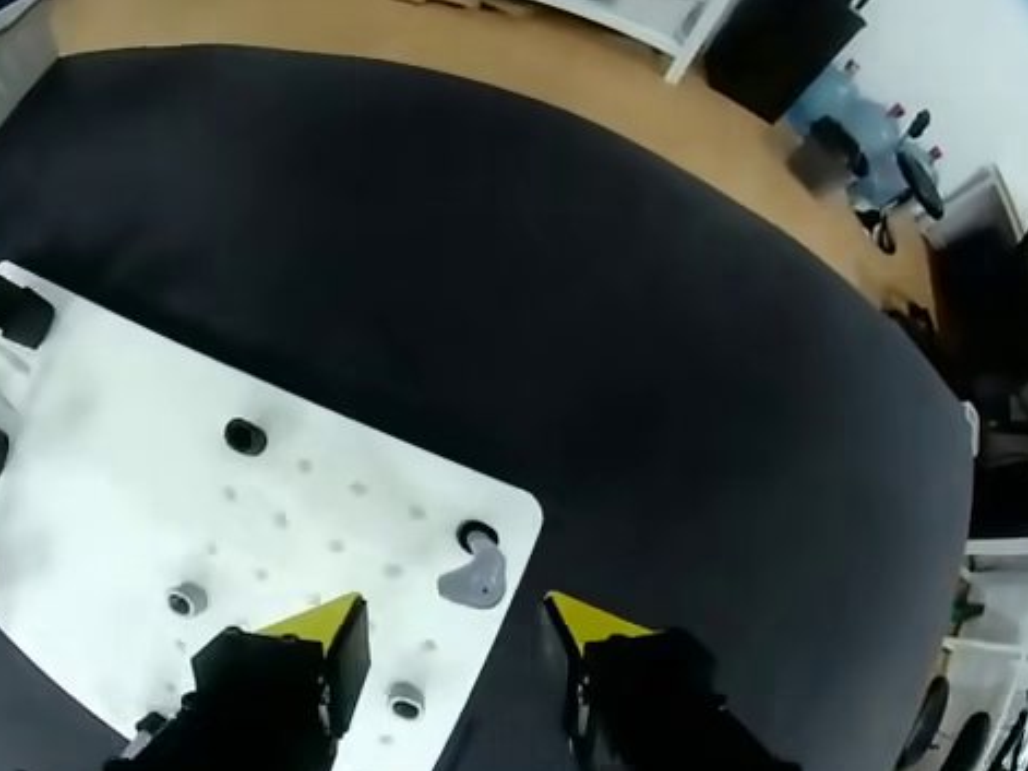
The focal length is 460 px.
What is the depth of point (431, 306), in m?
0.165
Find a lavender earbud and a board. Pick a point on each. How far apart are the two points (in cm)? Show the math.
Lavender earbud: pixel (476, 575), depth: about 11.8 cm
Board: pixel (103, 472), depth: about 13.3 cm
Difference in the image plane: about 14.1 cm
Depth difference = 13.3 - 11.8 = 1.5 cm
Total distance = sqrt(difference in the image plane^2 + depth difference^2) = sqrt(14.1^2 + 1.5^2) = 14.2 cm
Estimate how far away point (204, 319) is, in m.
0.154
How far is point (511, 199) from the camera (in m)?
0.177
